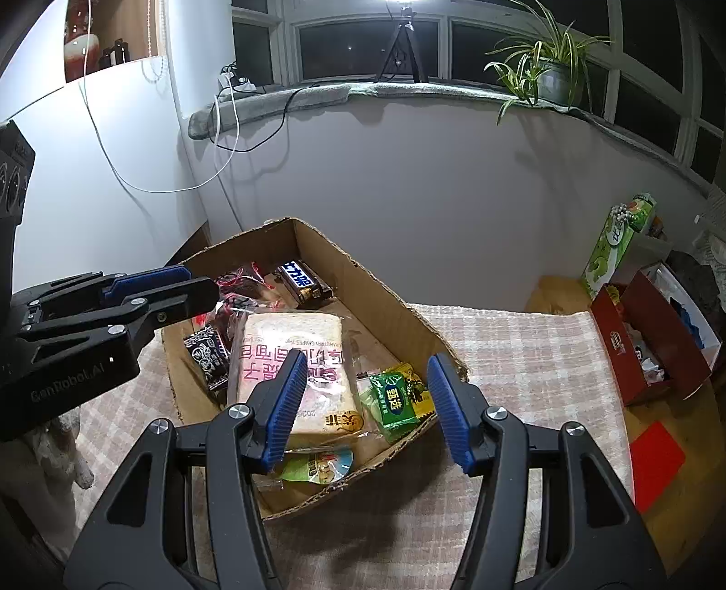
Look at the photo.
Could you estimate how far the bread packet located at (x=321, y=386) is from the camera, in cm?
Around 17.5 cm.
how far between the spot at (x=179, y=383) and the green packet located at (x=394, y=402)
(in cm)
Around 15.6 cm.
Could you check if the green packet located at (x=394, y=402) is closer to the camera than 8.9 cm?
No.
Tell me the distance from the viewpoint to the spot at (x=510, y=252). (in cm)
Around 63.3 cm.
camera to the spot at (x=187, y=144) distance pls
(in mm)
Around 555 mm.
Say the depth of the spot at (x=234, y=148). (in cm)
Around 55.2 cm.
